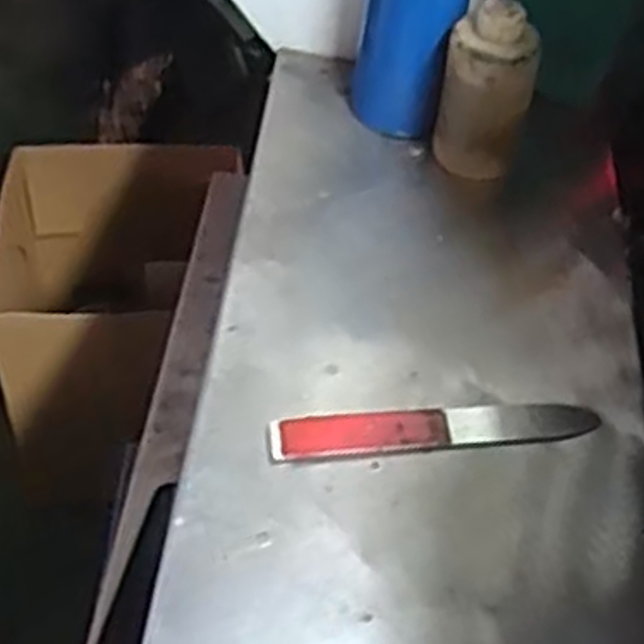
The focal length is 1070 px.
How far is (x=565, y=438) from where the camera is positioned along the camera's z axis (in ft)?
1.776

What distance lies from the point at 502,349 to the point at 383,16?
23.1 cm

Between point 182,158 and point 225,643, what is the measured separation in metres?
0.829

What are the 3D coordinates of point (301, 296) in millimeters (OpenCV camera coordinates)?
(-11, -15, 597)

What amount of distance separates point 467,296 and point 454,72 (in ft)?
0.439

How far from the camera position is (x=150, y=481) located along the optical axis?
2.108 ft

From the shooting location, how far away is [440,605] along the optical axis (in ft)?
1.570

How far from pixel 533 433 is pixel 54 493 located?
33.76 inches

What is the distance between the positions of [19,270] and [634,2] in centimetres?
84.7

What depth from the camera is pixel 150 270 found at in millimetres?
1335

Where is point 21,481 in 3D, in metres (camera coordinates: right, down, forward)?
(-0.342, 0.181, 1.283)

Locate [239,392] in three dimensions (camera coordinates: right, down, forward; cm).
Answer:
(-4.1, 3.5, 55.1)

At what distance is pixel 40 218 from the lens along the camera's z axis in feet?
4.085

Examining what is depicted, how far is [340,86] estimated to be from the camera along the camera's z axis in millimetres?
719

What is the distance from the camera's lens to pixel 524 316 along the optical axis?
23.21 inches

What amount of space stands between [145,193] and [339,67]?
0.552 meters

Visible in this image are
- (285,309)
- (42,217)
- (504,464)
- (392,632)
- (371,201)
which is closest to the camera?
(392,632)

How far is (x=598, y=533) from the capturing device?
1.656 feet

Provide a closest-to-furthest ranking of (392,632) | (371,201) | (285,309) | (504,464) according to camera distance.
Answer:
(392,632) → (504,464) → (285,309) → (371,201)

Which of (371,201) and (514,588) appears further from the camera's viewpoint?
(371,201)

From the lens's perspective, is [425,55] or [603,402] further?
[425,55]

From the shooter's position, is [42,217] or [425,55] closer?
[425,55]

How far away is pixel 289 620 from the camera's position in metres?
0.475
